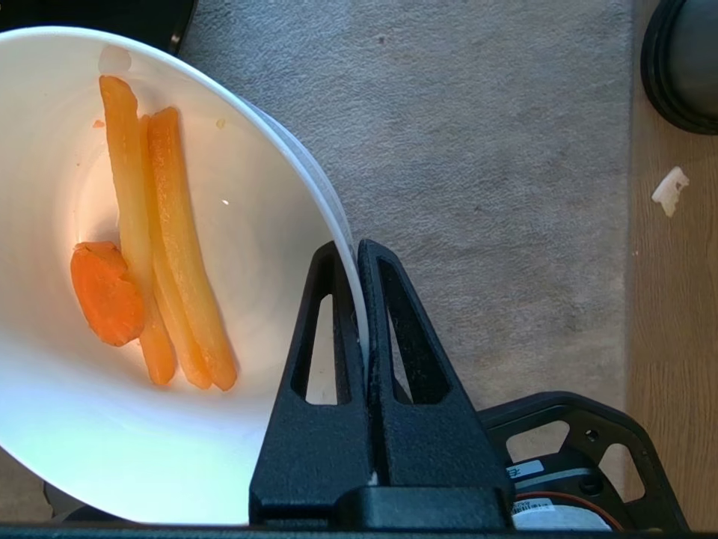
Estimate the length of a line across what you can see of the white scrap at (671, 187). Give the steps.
Actual span ≈ 5.8 cm
Opposite edges: (662, 206), (681, 169)
Span in the image = √((681 - 662)² + (206 - 169)²) = 42 px
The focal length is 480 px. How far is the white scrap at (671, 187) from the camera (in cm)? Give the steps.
Depth = focal length · actual span / span in the image = 480 · 5.8 / 42 = 66.3 cm
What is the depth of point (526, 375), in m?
0.79
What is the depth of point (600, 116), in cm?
67.3
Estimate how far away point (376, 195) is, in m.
0.72
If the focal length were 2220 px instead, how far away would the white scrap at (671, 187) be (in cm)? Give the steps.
Depth = focal length · actual span / span in the image = 2220 · 5.8 / 42 = 306.6 cm
